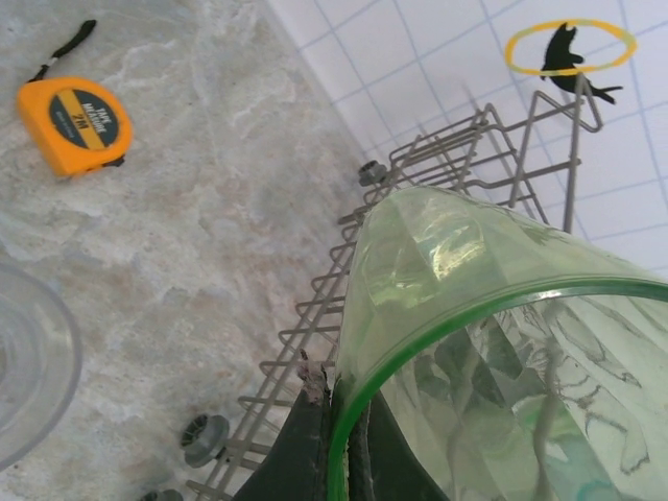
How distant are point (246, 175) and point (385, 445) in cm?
34.1

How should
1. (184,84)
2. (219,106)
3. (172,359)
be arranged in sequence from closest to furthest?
(172,359)
(184,84)
(219,106)

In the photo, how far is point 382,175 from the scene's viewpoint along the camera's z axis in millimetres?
472

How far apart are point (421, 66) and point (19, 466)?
1.559ft

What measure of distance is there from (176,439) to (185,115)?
0.254 m

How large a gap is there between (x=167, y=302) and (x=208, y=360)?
2.16 inches

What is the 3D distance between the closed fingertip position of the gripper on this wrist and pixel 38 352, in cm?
22.5

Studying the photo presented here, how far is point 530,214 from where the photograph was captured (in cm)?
50.7

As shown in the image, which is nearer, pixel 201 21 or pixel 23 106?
pixel 23 106

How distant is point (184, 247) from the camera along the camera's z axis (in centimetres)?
31.8

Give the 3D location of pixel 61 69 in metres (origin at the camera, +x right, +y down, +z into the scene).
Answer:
(-0.187, -0.126, 0.278)

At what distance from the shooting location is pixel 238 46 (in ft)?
1.320

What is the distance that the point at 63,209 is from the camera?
26.2 centimetres

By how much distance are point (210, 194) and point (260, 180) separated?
59mm

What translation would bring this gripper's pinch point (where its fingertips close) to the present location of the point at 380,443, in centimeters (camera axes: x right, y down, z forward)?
(0.6, -0.3, -3.2)

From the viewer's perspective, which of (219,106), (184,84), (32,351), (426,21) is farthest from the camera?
(426,21)

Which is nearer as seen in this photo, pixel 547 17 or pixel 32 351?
pixel 32 351

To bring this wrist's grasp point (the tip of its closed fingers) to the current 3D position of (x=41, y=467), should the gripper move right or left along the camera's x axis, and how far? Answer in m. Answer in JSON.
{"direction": "left", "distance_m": 0.164}

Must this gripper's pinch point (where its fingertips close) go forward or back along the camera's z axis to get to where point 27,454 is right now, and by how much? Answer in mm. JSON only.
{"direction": "forward", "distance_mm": 128}

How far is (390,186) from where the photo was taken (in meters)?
0.482

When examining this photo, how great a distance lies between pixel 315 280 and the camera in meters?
0.413

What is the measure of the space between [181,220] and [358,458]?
0.288 meters

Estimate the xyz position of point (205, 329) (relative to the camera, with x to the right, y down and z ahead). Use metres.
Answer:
(-0.099, 0.060, 0.317)

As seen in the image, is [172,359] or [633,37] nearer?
[172,359]

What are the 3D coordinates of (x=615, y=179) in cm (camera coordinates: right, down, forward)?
(30.7, -8.0, 43.9)

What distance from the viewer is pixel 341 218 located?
18.08 inches

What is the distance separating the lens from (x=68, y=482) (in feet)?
0.767
